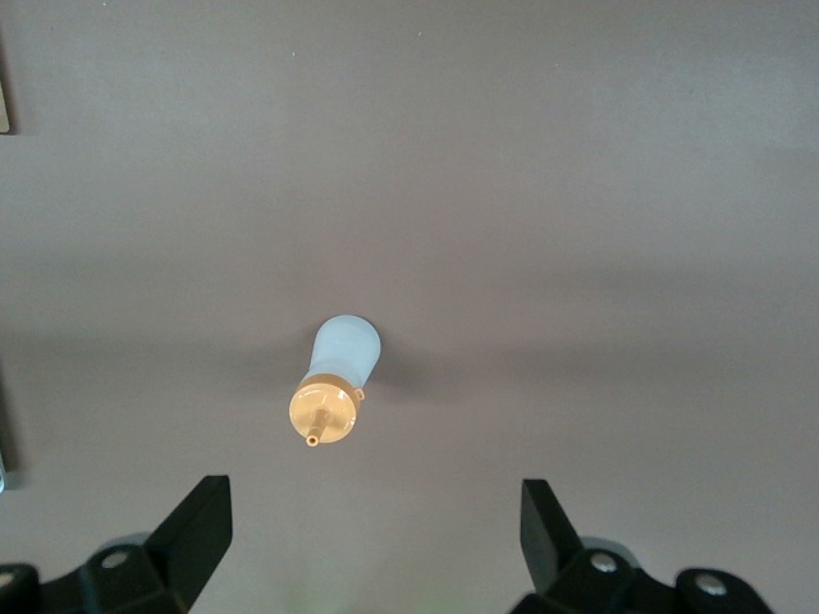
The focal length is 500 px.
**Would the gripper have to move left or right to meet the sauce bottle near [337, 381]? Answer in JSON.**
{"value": "left"}

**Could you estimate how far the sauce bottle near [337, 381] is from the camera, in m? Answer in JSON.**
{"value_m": 0.395}

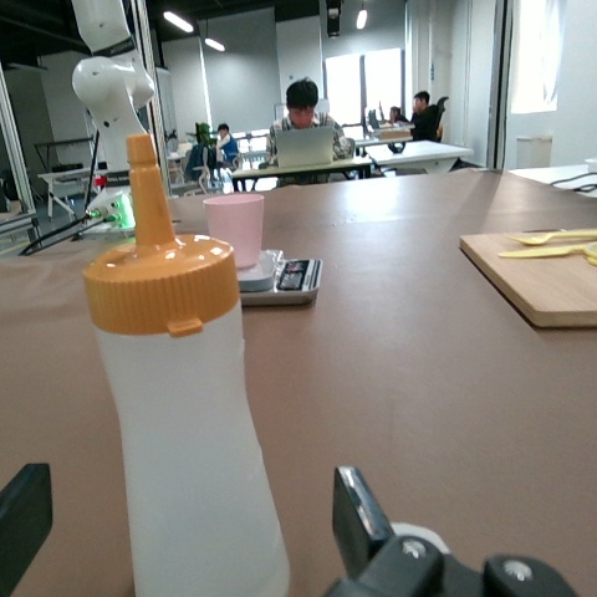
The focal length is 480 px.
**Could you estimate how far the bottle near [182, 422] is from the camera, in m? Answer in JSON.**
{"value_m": 0.147}

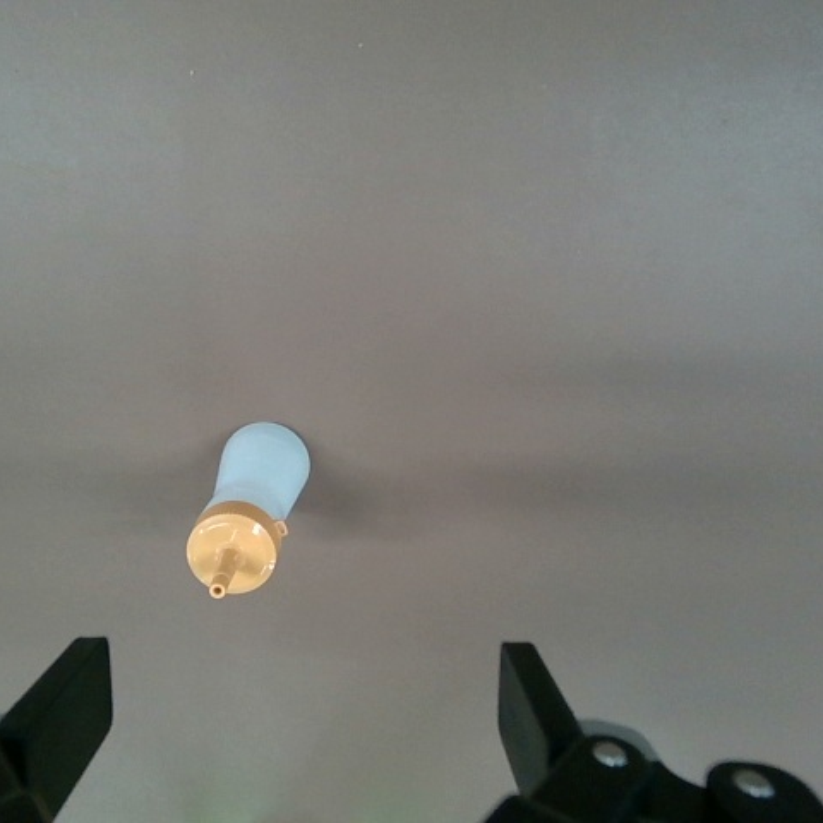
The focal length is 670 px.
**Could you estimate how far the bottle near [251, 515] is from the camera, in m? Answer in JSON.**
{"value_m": 0.391}

